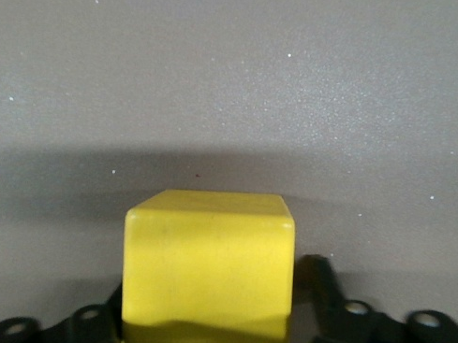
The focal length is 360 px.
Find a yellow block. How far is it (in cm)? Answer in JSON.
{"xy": [209, 273], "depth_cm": 10.4}
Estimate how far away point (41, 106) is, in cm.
14.6
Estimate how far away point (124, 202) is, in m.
0.147
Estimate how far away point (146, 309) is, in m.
0.104
